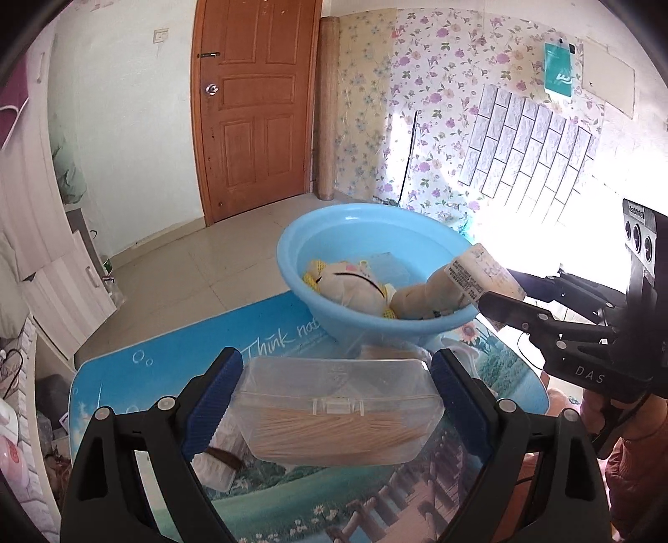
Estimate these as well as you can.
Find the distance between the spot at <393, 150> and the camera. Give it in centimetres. 140.9 centimetres
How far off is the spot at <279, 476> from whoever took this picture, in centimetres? 17.1 centimetres
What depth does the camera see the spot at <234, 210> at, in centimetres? 160.8 centimetres
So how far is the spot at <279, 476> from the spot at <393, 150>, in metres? 1.617 metres
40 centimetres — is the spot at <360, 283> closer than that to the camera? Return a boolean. True
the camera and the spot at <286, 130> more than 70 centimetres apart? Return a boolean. True
